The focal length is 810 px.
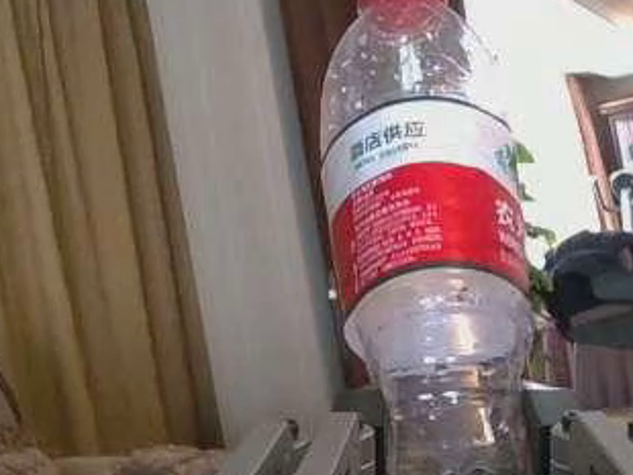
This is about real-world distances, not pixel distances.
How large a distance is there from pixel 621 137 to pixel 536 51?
41.3 centimetres

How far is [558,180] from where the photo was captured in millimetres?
2727

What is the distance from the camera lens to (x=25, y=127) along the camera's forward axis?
255.1 centimetres

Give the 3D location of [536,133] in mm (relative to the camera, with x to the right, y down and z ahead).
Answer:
(777, -368, 2765)

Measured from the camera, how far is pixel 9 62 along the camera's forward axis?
8.376 feet

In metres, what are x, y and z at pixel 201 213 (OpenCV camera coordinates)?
(-0.333, -0.074, 2.438)

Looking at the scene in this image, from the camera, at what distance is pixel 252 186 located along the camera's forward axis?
91.20 inches

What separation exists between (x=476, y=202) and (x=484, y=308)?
0.030 metres

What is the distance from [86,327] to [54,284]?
221mm

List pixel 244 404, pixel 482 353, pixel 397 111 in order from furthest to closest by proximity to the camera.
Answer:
pixel 244 404 → pixel 397 111 → pixel 482 353

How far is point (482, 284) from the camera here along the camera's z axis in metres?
0.187

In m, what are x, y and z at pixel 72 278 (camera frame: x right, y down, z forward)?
(-0.760, 0.128, 2.649)

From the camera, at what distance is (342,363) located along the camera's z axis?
7.131 feet

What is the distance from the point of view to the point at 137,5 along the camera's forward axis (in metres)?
2.989

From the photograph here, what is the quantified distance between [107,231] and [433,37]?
2.655 metres

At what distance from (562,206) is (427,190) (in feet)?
8.990

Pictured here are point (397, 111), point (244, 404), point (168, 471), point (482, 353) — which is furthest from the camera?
point (244, 404)

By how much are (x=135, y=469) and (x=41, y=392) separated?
3.468ft

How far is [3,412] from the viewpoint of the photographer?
5.663 ft

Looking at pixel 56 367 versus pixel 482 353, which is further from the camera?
pixel 56 367

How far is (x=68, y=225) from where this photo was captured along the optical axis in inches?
105.53

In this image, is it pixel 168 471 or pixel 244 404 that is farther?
pixel 244 404
